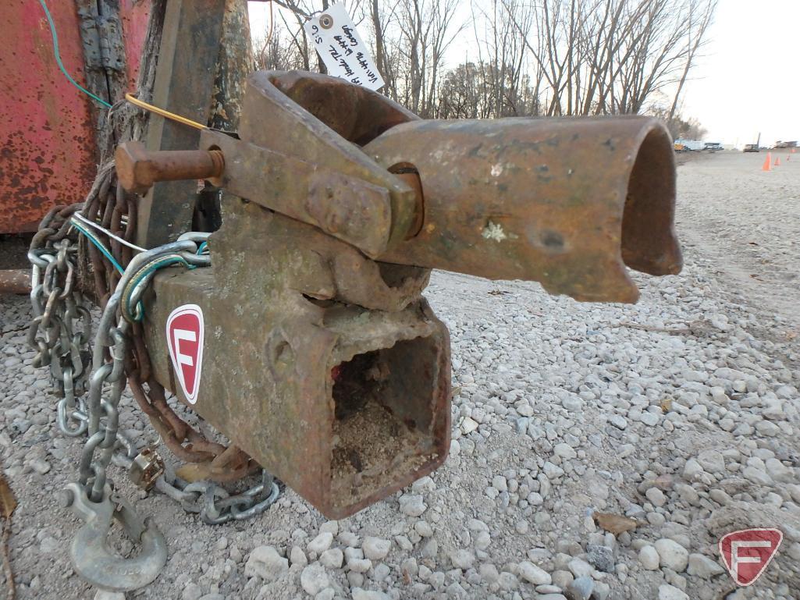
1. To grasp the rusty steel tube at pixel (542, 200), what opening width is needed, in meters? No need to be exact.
~0.09 metres.
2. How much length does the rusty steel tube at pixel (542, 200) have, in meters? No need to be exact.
~0.18 metres.
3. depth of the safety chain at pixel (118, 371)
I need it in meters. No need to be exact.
~0.60 metres.
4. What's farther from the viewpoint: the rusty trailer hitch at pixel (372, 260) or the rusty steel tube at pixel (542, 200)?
The rusty trailer hitch.
